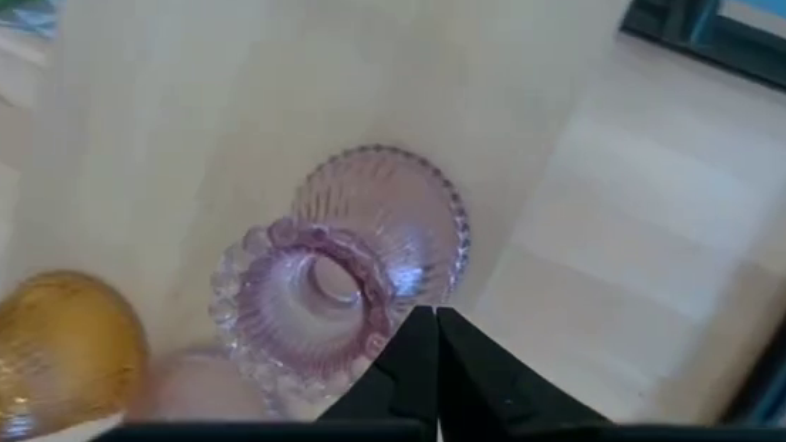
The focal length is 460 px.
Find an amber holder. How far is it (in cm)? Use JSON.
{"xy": [40, 350], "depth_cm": 17.5}
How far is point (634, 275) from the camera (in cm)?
31.1
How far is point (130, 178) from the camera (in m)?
0.19
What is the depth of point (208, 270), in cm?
19.0
